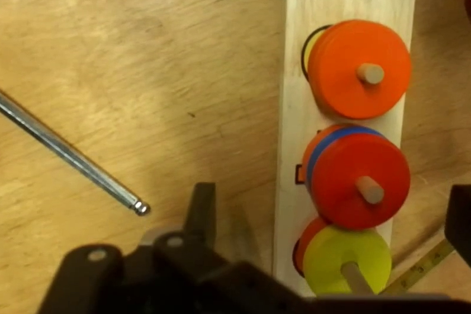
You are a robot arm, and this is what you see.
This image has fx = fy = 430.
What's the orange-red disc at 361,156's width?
3.6 centimeters

